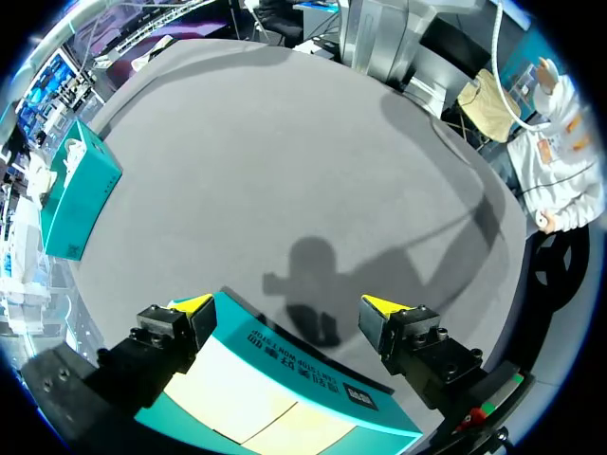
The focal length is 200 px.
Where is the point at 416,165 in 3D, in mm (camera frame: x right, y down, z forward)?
(244, -126, 344)

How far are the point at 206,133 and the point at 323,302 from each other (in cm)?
40.7

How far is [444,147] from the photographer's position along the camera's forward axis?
355mm

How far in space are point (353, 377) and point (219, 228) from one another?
0.344m

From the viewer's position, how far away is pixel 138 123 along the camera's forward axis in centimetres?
39.7

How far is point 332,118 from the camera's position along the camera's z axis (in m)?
0.370

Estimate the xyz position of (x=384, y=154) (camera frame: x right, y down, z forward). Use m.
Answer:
(0.171, -0.141, 0.349)

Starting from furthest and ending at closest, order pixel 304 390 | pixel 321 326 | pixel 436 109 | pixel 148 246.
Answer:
pixel 436 109 > pixel 148 246 > pixel 321 326 > pixel 304 390

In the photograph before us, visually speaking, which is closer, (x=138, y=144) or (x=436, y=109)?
(x=138, y=144)

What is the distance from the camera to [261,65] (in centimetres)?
42.3

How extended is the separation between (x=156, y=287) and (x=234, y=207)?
21.9cm

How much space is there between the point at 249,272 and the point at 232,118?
322mm

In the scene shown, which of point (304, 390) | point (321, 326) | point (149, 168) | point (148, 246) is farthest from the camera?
point (149, 168)

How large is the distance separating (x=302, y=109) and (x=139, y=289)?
50.4 cm

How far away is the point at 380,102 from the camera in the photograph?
0.382 m

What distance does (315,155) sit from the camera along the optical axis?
13.75 inches

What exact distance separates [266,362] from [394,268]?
242mm

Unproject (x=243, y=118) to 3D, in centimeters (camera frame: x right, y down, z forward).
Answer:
(-11.6, -23.4, 37.5)

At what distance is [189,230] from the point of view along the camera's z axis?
0.322 meters

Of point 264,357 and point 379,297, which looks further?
point 379,297

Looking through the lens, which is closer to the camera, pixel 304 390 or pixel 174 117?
pixel 304 390

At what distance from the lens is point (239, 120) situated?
373 mm

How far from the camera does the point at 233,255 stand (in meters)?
0.312
